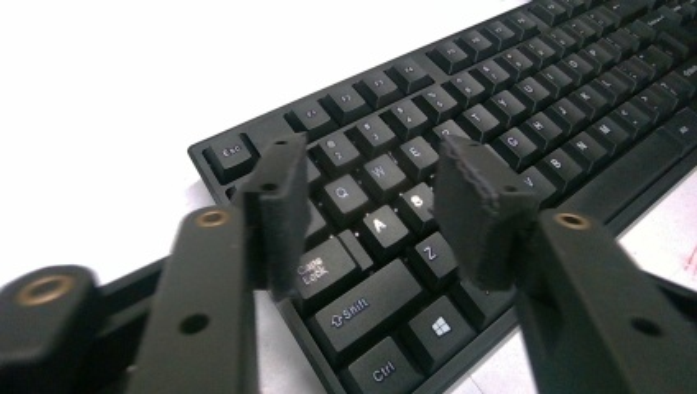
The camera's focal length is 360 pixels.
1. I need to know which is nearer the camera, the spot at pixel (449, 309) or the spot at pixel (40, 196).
the spot at pixel (449, 309)
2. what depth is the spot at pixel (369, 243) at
roughly 131 millimetres
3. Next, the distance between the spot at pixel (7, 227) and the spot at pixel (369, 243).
roughly 141 millimetres
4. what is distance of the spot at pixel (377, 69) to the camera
roughly 177 millimetres
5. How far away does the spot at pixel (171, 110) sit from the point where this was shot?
roughly 175 millimetres
